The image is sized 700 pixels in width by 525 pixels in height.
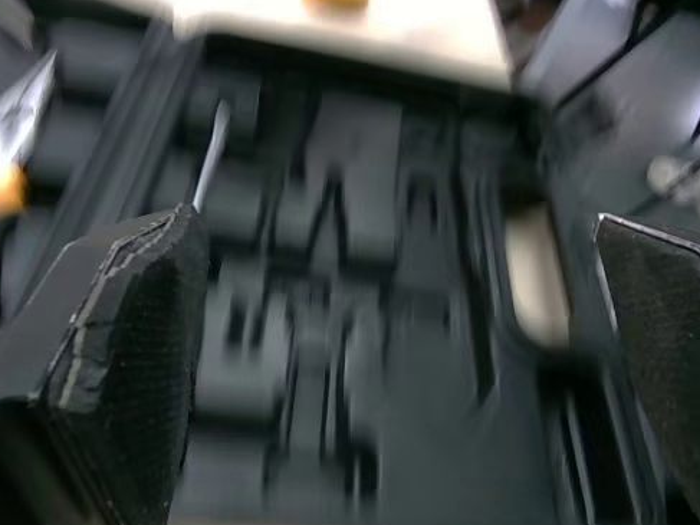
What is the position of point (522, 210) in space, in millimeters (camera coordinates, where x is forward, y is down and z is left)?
(249, -23, -77)

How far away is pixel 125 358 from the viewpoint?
2.49 inches

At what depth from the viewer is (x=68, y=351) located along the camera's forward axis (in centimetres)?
5.8

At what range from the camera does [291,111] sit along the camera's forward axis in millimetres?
265

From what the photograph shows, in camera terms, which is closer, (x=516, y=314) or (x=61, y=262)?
(x=61, y=262)

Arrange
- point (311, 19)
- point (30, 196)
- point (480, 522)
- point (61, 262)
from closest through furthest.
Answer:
point (61, 262) → point (480, 522) → point (30, 196) → point (311, 19)

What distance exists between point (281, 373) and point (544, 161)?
0.541ft

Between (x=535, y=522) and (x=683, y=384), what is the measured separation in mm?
105

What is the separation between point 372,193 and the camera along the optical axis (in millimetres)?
238

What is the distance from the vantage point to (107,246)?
72 millimetres

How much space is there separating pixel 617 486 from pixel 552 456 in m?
0.021

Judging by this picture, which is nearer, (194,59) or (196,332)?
(196,332)

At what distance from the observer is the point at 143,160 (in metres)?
0.226

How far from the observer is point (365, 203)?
23.4 cm

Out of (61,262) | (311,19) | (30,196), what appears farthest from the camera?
(311,19)

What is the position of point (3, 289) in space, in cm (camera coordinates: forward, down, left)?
(18.3, 0.9, 11.1)

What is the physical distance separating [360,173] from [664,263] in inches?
6.95

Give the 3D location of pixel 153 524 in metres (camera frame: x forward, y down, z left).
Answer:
(0.070, 0.033, 0.024)

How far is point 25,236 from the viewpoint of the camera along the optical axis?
0.200 meters

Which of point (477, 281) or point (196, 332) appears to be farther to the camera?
point (477, 281)

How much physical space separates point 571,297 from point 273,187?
0.125 metres

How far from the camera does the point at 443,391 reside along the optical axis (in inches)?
7.24

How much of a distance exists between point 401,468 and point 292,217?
0.104 meters
